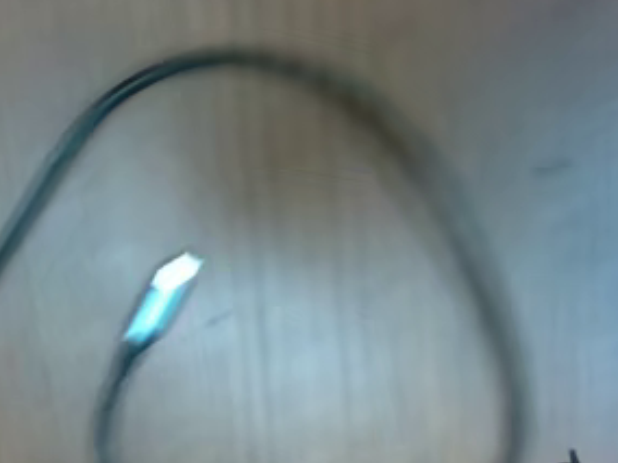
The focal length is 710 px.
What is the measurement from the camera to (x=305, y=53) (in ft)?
0.72

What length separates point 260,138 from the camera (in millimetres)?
223

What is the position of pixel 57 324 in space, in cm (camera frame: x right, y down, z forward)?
(-8.5, 3.2, 23.0)

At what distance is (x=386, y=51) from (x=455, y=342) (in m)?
0.10

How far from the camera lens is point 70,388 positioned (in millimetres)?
234

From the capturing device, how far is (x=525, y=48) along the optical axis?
22.3 centimetres

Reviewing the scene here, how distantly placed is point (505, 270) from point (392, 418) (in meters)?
0.06

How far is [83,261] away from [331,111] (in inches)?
3.67

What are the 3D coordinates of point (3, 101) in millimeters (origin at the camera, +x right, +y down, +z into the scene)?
(-97, -41, 216)

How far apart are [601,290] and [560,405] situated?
41mm

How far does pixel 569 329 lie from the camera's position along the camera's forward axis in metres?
0.24

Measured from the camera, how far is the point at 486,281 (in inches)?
9.26

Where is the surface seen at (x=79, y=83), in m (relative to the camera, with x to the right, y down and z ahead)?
(-0.072, -0.046, 0.217)

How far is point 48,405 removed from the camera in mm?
235

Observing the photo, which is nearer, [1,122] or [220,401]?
[1,122]

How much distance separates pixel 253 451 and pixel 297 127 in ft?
0.37

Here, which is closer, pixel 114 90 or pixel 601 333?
pixel 114 90

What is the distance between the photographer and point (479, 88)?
0.22 meters

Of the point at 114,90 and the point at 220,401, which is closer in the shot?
the point at 114,90

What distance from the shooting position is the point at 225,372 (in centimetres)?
23.6

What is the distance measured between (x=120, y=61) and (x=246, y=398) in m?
0.12
